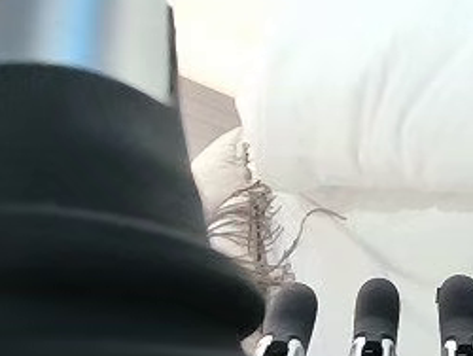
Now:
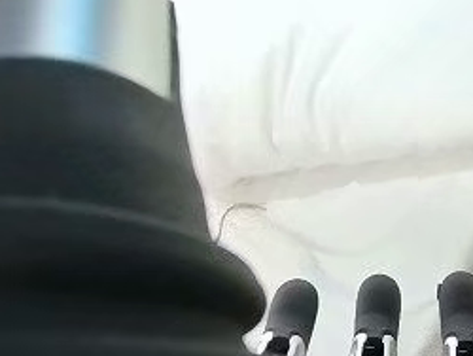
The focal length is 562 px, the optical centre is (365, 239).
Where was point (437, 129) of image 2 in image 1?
out of view
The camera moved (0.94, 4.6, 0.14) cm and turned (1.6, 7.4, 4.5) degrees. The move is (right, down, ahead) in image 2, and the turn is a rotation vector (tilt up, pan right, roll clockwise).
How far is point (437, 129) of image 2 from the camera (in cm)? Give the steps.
Match in image 1: out of view, so can't triangulate
Depth ≈ 50.1 cm
